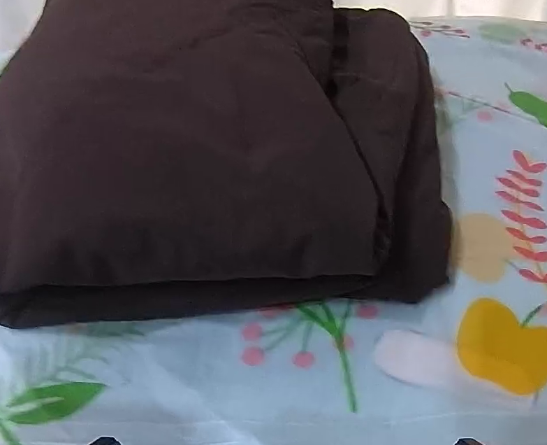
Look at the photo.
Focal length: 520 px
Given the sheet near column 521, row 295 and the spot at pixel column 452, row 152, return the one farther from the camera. spot at pixel column 452, row 152
